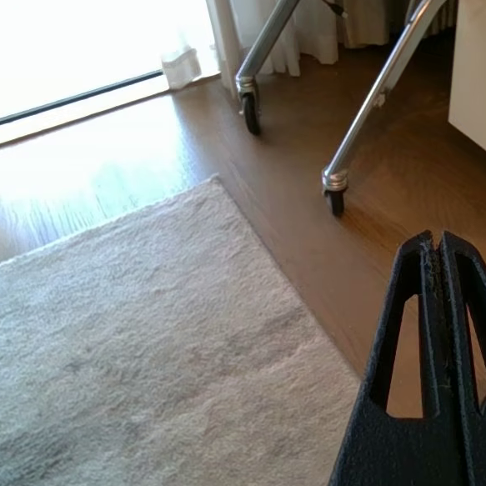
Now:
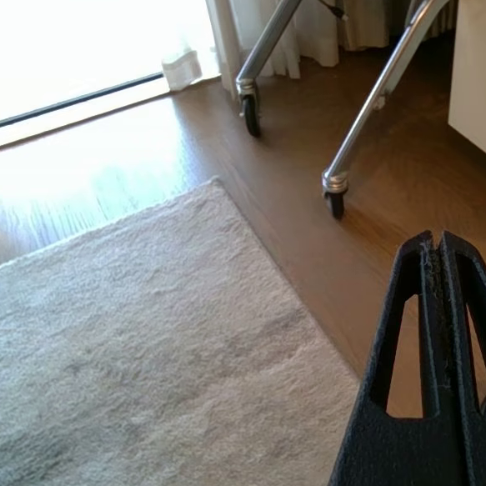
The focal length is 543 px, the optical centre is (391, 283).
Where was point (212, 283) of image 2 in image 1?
[211, 281]
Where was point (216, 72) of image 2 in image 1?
[215, 69]
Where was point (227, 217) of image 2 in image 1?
[226, 216]
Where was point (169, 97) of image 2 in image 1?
[169, 95]
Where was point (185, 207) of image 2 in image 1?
[185, 206]
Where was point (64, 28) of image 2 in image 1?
[63, 26]
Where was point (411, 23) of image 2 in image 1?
[411, 21]
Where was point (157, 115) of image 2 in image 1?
[157, 113]
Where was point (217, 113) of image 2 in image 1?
[216, 111]
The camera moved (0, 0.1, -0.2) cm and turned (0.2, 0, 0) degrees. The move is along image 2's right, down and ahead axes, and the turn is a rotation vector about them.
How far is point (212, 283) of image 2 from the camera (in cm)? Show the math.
Match in image 1: (211, 281)
Lens distortion: small
With the camera's turn undone = (211, 281) rotated by (-0.2, 0, 0) degrees = (211, 283)
Parallax in x = 211 - 212 = -1 px, too small to triangulate
Estimated depth ≈ 103.2 cm
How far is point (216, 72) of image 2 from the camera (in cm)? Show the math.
Match in image 1: (215, 69)
Lens distortion: small
With the camera's turn undone = (215, 69) rotated by (-0.2, 0, 0) degrees = (215, 71)
Parallax in x = 215 - 216 = -1 px, too small to triangulate
Estimated depth ≈ 153.1 cm
